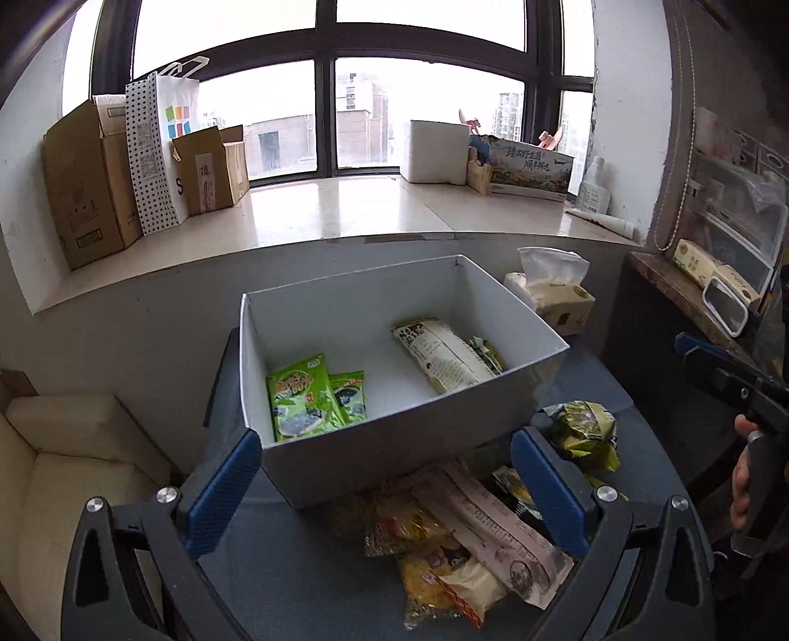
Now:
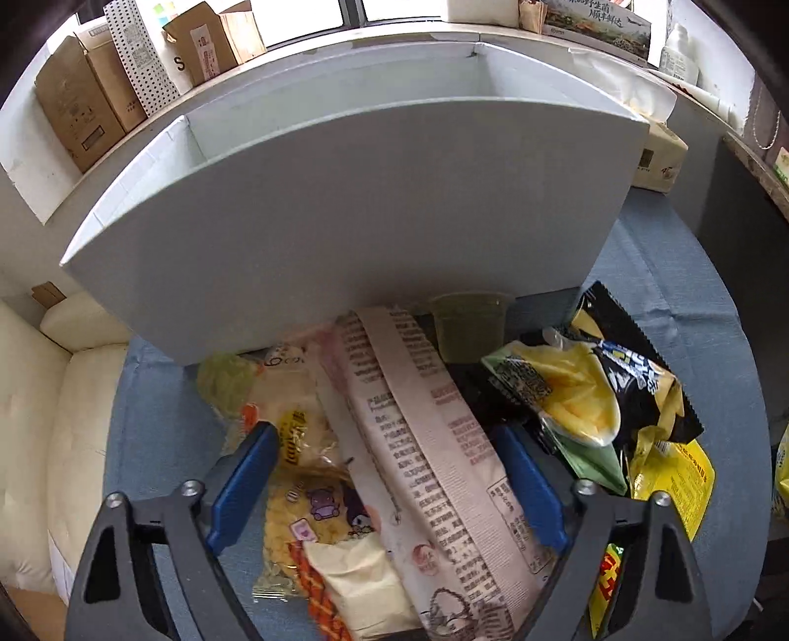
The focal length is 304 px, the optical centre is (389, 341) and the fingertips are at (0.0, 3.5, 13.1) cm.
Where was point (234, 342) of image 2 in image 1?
[342, 489]
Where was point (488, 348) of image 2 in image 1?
[490, 470]
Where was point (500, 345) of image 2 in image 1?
[496, 468]
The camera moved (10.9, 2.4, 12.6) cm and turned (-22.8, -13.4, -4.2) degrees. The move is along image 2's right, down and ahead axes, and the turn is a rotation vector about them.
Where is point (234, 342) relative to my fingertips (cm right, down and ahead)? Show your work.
Match in image 1: (342, 489)
Lens distortion: small
Corrected for the turn = (342, 489) rotated by (22.8, 13.4, 4.2) degrees = (410, 356)
Shift in x = 410 - 234 = 176 px
Pixels from centre = 410 - 389 = 21 px
Depth = (focal length * move right - pixels from centre * move ahead) / shift = (304 * 10.9 - 21 * 12.6) / 176 = (3313.6 - 264.6) / 176 = 3049 / 176 = 17.3 cm
Right of the camera ~ -9.7 cm
Down from the camera ~ 0.1 cm
Offset = (right, down, depth) - fingertips = (-9.7, 0.1, 17.3) - (0.0, 3.5, 13.1) = (-9.7, -3.4, 4.2) cm
Is that point where the fingertips would close? no
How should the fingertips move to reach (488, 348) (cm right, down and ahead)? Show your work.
Match in image 1: (490, 470)
Lens distortion: too large to triangulate
Depth ~ 14.3 cm
Right of the camera = (x - centre x) * depth / focal length = (488 - 389) * 14.3 / 304 = 4.7 cm
Down from the camera = (y - centre y) * depth / focal length = (348 - 341) * 14.3 / 304 = 0.3 cm
Offset = (right, down, depth) - fingertips = (4.7, 0.3, 14.3) - (0.0, 3.5, 13.1) = (4.7, -3.2, 1.2) cm
Is that point where the fingertips would close? no
